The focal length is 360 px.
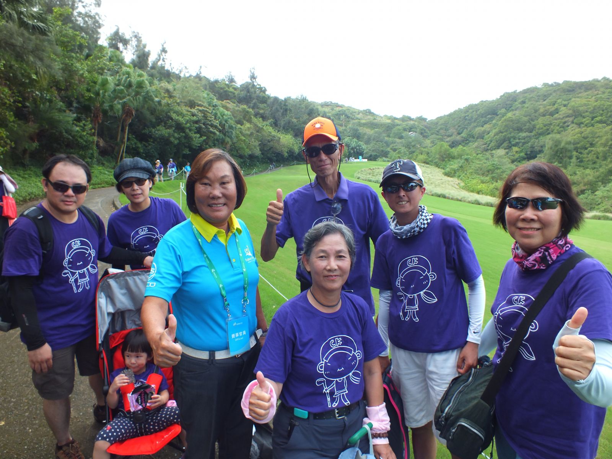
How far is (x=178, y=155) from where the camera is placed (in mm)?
35312

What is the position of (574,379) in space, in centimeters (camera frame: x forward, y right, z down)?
(137, 101, 57)

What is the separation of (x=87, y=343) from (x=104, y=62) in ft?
112

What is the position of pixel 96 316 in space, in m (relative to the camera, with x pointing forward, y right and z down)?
(2.73, -1.57, 0.66)

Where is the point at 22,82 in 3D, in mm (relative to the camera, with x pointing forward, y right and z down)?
(15758, -12295, -6359)

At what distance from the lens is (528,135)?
61406 millimetres

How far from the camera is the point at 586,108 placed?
195 feet

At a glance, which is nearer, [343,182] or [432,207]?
[343,182]

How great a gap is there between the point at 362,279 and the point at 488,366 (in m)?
0.99

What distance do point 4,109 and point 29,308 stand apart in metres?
16.1

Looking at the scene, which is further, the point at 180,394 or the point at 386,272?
the point at 386,272

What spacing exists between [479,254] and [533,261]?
13367mm

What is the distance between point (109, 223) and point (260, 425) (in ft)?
7.34

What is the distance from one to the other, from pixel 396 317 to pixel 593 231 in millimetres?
23872

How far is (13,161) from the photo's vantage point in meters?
19.2

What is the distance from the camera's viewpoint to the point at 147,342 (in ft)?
9.36

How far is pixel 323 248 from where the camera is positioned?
2062 millimetres

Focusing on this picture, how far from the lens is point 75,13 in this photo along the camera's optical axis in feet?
152

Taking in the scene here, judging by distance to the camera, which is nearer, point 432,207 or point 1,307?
point 1,307

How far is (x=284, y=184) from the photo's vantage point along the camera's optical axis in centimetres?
3052

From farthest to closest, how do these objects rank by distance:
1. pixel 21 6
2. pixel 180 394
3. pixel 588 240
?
pixel 588 240 > pixel 21 6 > pixel 180 394

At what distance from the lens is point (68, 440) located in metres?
2.74

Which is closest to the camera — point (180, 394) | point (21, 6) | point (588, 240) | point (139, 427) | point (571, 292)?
point (571, 292)
